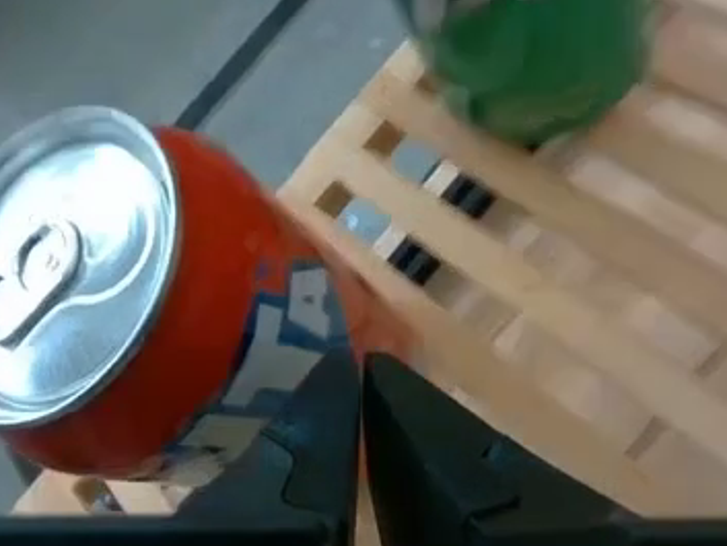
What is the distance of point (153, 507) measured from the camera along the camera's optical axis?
0.722 feet

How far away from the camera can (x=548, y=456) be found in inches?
7.21

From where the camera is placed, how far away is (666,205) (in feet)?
0.650

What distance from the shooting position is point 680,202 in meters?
0.198

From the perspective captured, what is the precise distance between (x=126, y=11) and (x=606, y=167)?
1.940 m

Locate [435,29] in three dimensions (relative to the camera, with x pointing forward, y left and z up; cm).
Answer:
(16.2, -1.7, 5.9)

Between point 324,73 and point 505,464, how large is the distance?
60.59 inches

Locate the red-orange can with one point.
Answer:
[97, 305]

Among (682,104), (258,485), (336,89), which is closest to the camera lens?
(258,485)

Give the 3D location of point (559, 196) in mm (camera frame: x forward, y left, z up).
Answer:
(206, -58, 23)

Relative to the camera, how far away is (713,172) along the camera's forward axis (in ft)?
0.631

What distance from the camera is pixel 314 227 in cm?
23.2

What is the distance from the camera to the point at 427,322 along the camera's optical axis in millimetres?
205

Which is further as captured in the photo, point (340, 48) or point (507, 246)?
point (340, 48)

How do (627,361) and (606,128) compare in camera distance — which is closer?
(627,361)

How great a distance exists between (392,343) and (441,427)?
0.108m

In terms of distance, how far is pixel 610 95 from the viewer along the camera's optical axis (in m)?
0.194

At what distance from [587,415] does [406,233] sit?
0.077m
